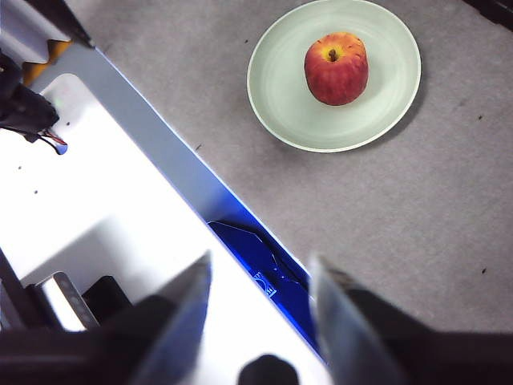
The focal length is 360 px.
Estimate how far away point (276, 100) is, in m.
0.454
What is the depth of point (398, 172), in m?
0.402
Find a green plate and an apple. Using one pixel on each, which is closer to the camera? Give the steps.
Green plate: at (309, 124), depth ≈ 43.6 cm
Apple: at (335, 59), depth ≈ 37.5 cm
Comparison: 37.5 < 43.6
Answer: apple
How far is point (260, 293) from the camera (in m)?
0.398
